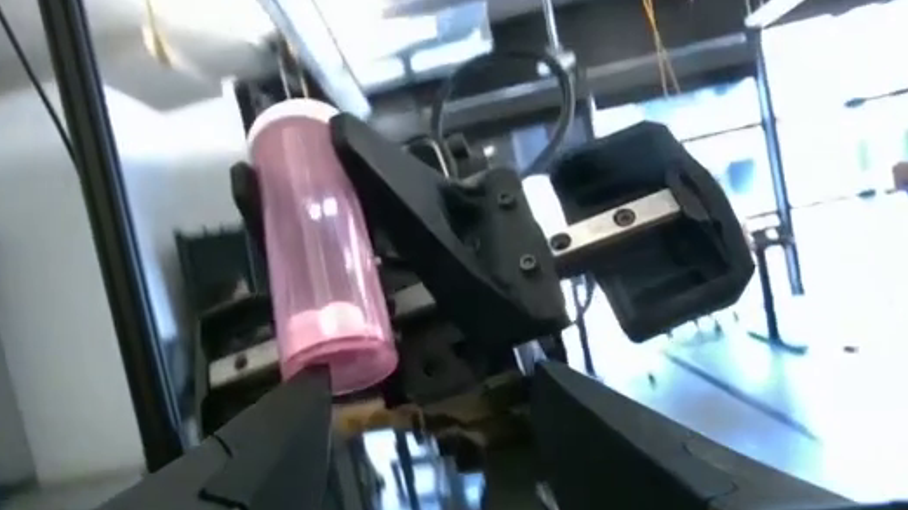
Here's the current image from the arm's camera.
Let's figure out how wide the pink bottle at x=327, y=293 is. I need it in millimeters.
Something like 22 millimeters.
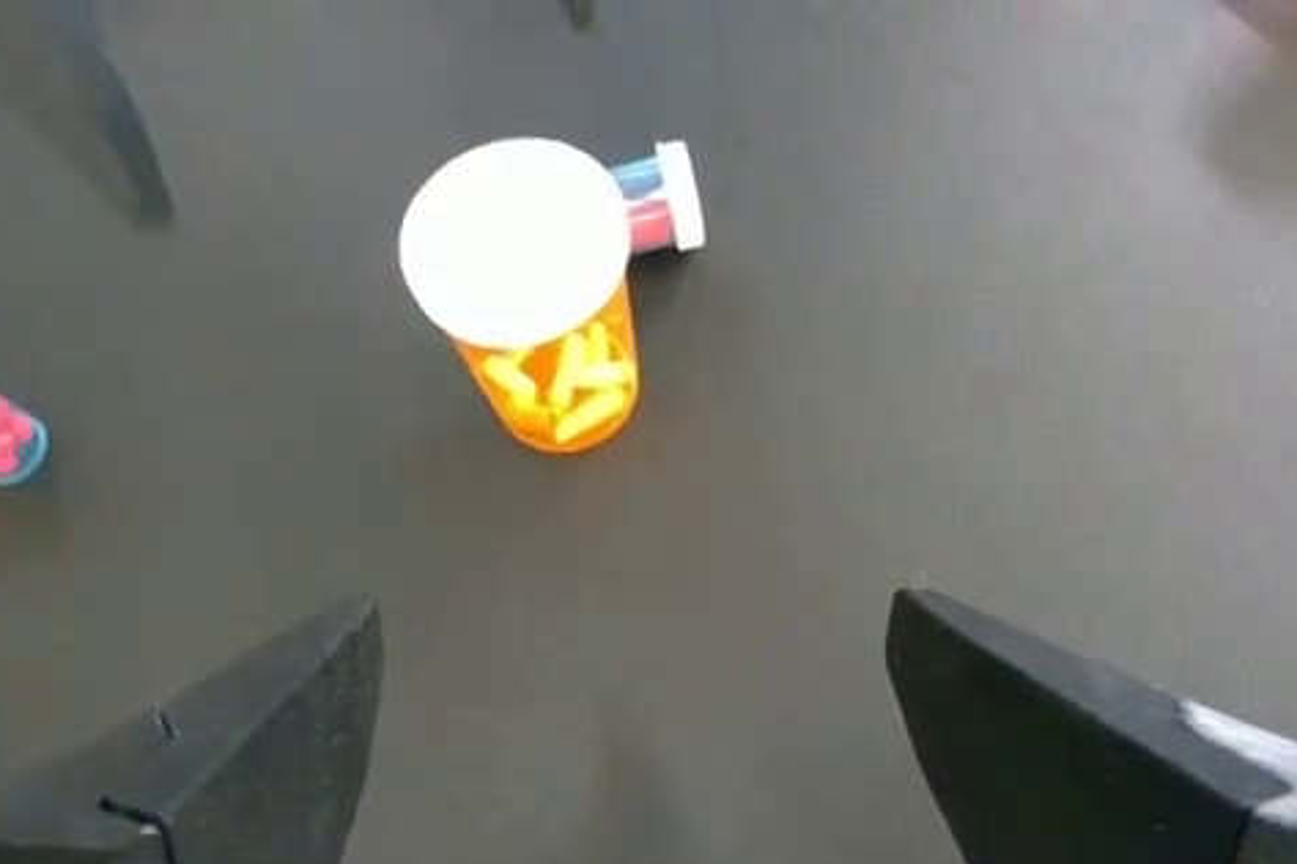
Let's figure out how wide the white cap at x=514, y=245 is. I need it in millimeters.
Something like 45 millimeters.
